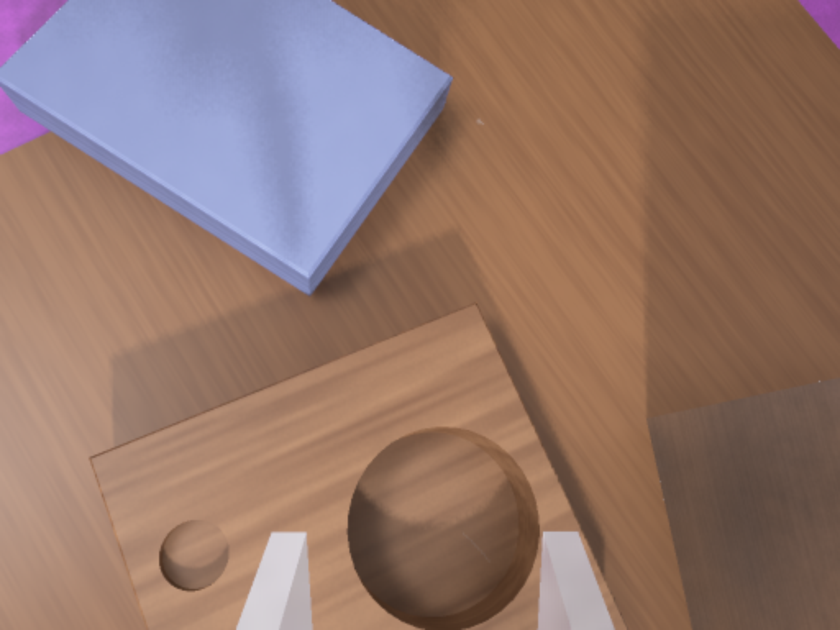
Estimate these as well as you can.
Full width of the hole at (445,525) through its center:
4.1 centimeters
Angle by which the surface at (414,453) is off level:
0°
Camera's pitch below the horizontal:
73°
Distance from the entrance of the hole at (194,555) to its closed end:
0.3 centimeters
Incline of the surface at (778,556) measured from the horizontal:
90°
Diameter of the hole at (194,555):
1.3 centimeters
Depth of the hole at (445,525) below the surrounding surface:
1.5 centimeters
